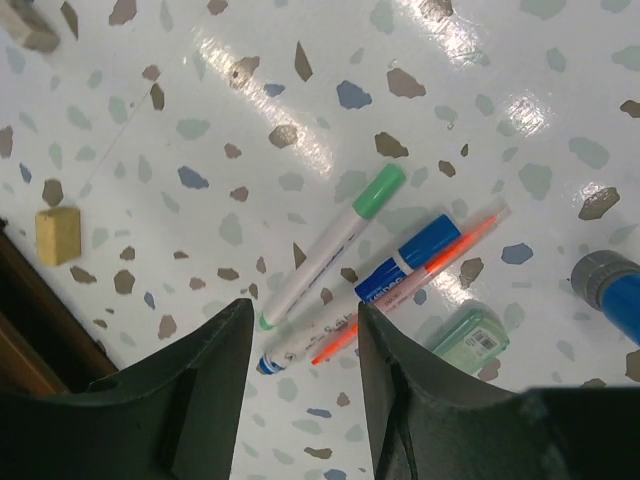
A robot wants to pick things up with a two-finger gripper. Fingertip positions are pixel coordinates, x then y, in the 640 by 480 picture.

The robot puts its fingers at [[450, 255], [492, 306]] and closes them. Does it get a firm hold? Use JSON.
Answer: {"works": false, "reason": "finger_hits_object"}

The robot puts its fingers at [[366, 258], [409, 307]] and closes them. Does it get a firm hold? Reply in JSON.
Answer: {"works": true}

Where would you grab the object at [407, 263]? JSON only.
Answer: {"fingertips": [[384, 231], [444, 293]]}

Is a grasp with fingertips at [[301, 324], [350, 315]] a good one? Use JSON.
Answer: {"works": false, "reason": "too_narrow"}

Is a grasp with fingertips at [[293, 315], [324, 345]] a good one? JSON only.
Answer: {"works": true}

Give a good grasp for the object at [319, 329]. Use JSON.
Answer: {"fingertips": [[285, 313], [325, 352]]}

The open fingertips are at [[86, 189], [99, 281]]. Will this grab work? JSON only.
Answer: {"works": false, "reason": "misses"}

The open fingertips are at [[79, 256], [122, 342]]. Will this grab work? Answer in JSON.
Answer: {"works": false, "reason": "finger_hits_object"}

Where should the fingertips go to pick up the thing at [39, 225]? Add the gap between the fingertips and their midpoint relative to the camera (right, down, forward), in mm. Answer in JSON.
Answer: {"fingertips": [[61, 186], [73, 277]], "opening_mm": 61, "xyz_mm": [-165, -6, 245]}

